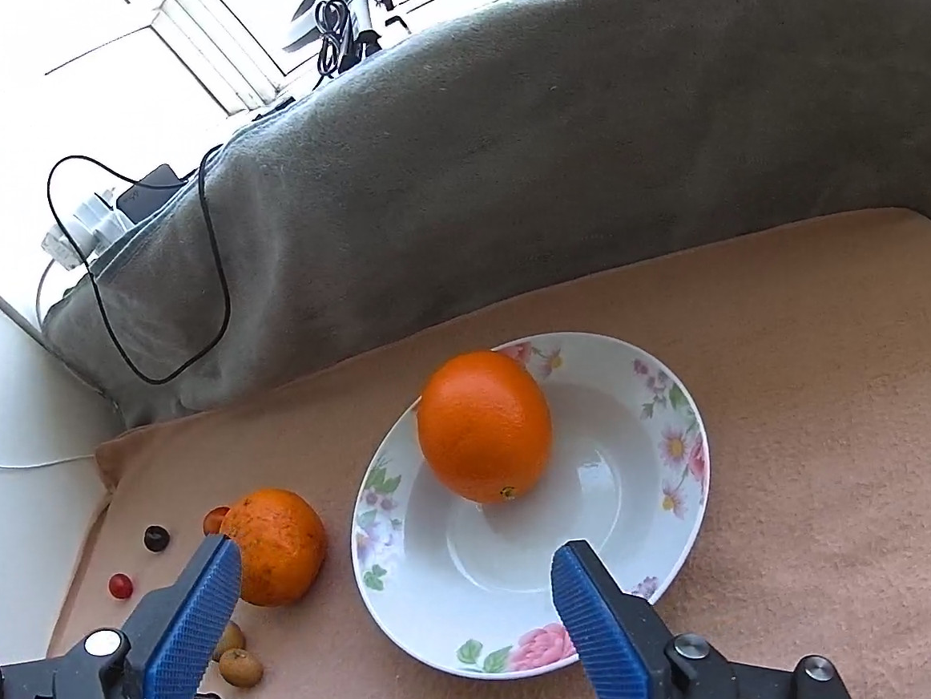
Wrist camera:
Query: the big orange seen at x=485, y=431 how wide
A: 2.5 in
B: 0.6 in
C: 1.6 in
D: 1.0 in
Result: A: 2.5 in
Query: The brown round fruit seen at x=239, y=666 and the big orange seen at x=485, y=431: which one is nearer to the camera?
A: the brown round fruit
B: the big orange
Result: B: the big orange
